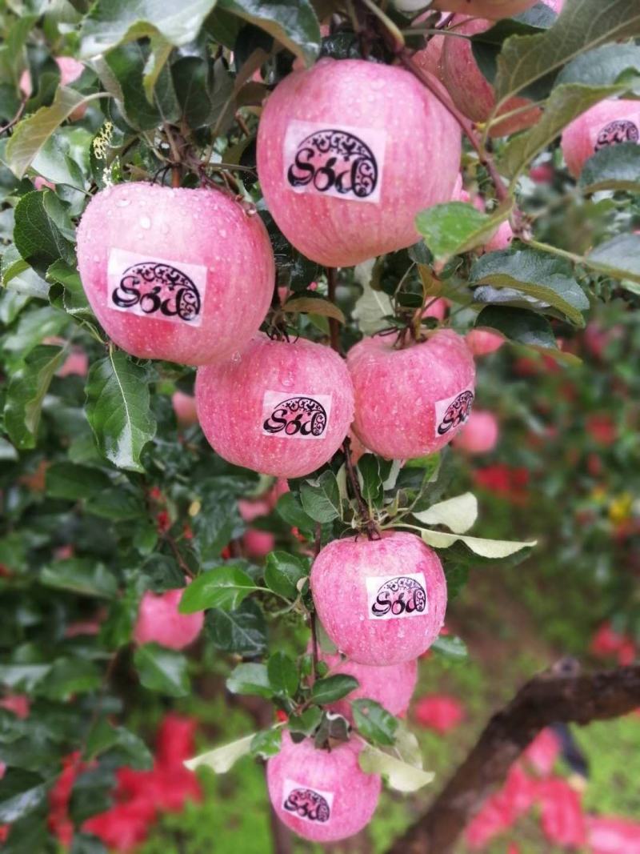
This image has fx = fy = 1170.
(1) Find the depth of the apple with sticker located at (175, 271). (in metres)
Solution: It's about 0.496 metres away.
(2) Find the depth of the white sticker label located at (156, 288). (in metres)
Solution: It's about 0.497 metres away.
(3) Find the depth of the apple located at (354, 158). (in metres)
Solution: It's about 0.485 metres away.
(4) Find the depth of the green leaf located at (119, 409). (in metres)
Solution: It's about 0.568 metres away.
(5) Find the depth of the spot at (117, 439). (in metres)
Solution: It's about 0.565 metres away.
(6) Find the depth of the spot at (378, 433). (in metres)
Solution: It's about 0.604 metres away.
